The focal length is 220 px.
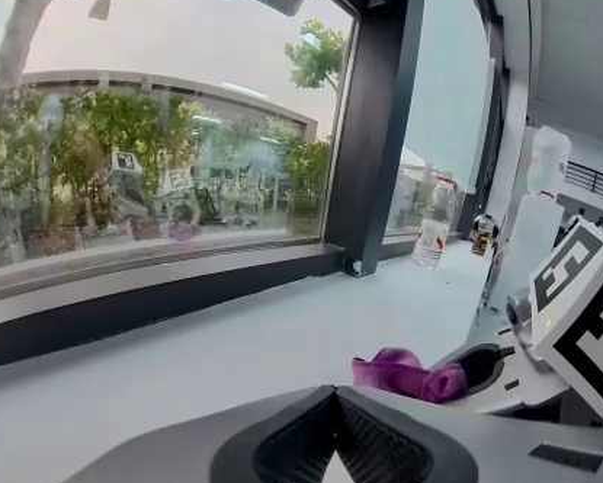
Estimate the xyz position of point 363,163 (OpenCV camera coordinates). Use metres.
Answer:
(0.119, -0.156, 0.419)

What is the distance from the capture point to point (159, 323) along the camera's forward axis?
240mm

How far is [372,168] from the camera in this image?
40.6cm

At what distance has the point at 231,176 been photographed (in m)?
0.368

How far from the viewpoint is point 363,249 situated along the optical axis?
43.3cm

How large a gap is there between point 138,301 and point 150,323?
0.107ft

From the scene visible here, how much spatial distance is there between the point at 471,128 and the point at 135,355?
1.909 meters

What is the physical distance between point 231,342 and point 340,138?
0.437 m

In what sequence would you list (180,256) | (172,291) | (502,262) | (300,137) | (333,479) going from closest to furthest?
(333,479) < (172,291) < (180,256) < (300,137) < (502,262)

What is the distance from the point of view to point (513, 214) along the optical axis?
5.871ft

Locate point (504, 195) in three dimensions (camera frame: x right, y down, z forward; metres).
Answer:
(2.215, -0.611, 1.856)

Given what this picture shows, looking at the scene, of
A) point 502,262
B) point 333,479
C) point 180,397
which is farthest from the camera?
point 502,262

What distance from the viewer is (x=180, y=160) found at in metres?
0.311

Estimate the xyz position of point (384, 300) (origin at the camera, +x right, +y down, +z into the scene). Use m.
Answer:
(0.150, 0.105, 0.367)

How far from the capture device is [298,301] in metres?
0.332

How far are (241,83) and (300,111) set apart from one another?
0.406 feet

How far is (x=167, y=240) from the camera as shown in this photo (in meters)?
0.322

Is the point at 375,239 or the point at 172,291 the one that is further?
the point at 375,239

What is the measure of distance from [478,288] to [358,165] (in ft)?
1.568

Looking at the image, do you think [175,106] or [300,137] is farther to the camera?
[300,137]

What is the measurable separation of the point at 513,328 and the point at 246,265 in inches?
12.55

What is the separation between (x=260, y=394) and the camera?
168 millimetres
